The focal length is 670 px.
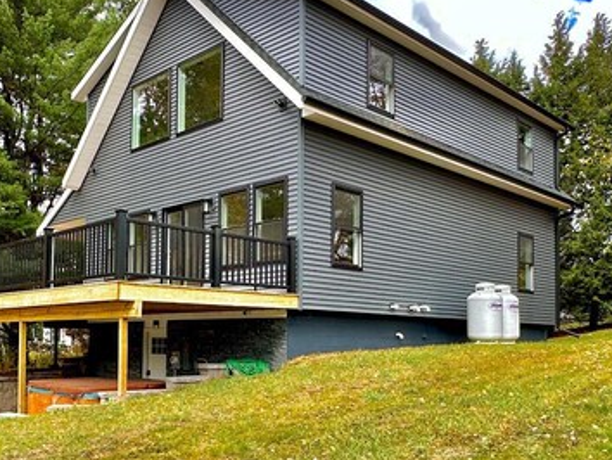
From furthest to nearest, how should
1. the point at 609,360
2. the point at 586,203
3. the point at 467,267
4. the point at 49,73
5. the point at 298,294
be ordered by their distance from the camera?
the point at 586,203
the point at 49,73
the point at 467,267
the point at 298,294
the point at 609,360

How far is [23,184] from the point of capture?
20393 millimetres

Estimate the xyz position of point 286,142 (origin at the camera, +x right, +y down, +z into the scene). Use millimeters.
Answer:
(-366, -1538, 11806)

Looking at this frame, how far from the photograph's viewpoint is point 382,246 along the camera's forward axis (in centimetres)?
1330

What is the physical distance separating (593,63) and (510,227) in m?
14.8

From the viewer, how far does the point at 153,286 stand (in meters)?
9.59

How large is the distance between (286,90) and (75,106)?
1184 cm

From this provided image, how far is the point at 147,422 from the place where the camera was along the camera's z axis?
757 centimetres

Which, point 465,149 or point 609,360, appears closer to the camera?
point 609,360

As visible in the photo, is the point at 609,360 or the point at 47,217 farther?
the point at 47,217

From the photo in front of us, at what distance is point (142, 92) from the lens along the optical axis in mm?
15147

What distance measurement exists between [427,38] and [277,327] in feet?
22.4

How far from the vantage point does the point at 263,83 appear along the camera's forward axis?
12.3 metres

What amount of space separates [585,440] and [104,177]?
12689 millimetres

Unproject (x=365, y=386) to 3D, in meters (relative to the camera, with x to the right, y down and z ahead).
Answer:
(0.71, 1.91, 8.40)

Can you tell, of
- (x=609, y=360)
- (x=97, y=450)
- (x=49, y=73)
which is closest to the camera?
(x=97, y=450)

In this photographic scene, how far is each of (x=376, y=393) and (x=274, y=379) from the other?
1.96 meters

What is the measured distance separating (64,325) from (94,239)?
8521 millimetres

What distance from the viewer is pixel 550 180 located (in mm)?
19662

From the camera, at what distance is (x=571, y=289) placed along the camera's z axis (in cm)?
2503

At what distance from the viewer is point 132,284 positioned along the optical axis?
9356 mm

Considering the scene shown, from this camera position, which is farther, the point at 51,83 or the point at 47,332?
the point at 47,332

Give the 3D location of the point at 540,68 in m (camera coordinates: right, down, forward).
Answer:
(10.59, -7.40, 31.71)
